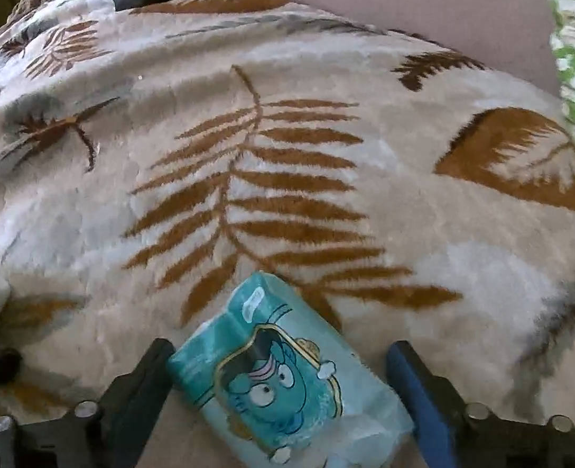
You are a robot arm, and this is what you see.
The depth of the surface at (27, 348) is 108 mm.
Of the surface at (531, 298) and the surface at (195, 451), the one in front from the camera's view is the surface at (195, 451).
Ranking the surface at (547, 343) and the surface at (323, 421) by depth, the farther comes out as the surface at (547, 343).
